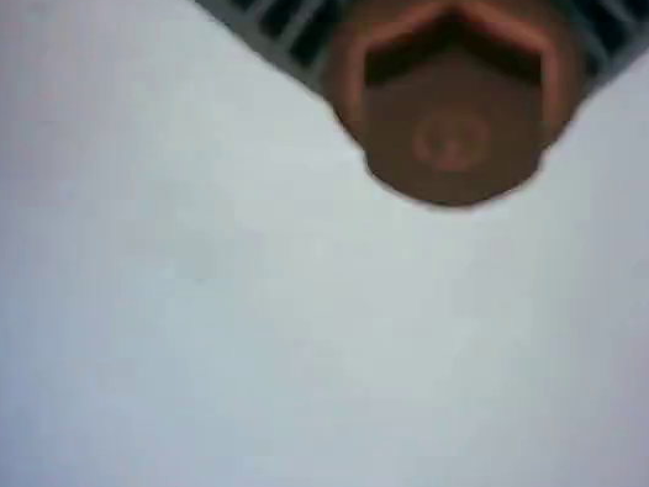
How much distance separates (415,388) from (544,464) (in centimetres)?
7.2

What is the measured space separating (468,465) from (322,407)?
7.6 cm

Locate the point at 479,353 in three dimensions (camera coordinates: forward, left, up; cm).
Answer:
(27.7, -7.6, -5.4)

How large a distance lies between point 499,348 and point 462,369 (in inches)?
0.82

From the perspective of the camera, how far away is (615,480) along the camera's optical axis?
27.4 cm

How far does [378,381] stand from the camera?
278 millimetres

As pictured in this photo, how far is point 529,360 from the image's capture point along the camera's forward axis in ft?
0.91

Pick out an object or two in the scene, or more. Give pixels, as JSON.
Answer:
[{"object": "white sheet", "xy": [165, 351]}, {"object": "copper bolt", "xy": [453, 102]}]

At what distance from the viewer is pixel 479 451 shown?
27.7 cm

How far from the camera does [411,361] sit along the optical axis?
27.7 cm

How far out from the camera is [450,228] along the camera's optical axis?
27.6 centimetres

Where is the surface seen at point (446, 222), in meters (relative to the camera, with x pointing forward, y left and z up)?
(0.276, -0.060, 0.010)

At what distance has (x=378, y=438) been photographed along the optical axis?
0.28m

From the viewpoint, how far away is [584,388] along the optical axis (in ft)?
0.90
